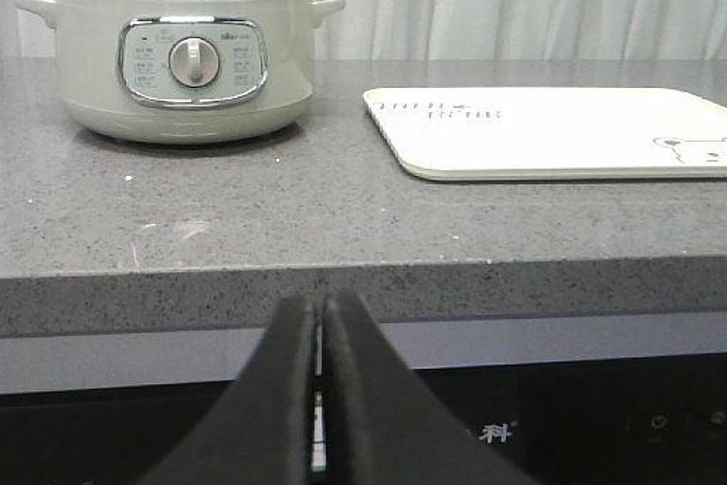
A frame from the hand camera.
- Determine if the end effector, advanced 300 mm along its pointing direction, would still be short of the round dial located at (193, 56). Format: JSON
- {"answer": true}
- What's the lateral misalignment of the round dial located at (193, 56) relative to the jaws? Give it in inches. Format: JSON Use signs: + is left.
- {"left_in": 3.3}
